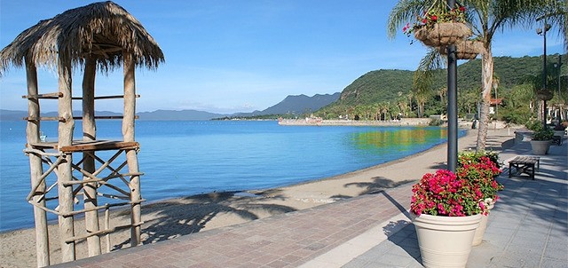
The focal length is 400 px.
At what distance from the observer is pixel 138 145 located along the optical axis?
269 inches

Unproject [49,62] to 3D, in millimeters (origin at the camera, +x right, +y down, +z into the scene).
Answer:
(-3241, -986, 5582)

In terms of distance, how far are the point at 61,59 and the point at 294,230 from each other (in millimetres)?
4212

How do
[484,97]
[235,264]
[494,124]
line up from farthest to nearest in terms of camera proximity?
1. [494,124]
2. [484,97]
3. [235,264]

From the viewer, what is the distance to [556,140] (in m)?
21.0

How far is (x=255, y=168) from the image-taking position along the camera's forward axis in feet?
94.8

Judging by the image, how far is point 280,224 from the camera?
266 inches

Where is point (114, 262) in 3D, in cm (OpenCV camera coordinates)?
(-203, 154, 484)

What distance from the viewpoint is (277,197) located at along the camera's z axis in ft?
48.4

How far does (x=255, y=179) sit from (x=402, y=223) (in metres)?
17.0

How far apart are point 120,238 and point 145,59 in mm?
4722

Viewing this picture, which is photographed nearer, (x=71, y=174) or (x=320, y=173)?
(x=71, y=174)

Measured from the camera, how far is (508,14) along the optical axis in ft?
34.9

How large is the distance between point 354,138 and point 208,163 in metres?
34.9

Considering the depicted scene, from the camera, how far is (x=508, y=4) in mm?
10344

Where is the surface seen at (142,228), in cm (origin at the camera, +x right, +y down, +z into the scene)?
(-356, 238, 1017)

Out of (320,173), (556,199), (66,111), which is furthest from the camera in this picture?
(320,173)

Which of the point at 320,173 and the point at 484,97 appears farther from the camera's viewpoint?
the point at 320,173

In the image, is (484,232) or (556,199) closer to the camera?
(484,232)

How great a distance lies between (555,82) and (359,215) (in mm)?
31759

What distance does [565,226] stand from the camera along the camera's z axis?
19.8ft

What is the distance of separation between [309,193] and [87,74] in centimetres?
1003

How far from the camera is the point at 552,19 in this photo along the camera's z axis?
1096 cm
